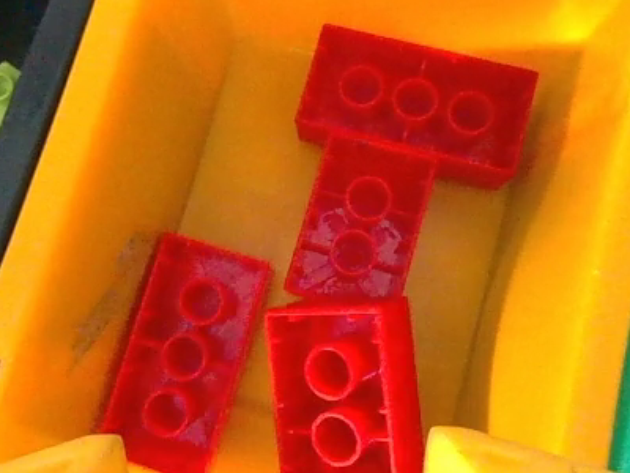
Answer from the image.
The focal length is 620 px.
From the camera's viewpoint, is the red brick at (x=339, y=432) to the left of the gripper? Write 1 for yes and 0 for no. 0
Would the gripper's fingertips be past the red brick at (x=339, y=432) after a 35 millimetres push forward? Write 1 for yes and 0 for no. 0
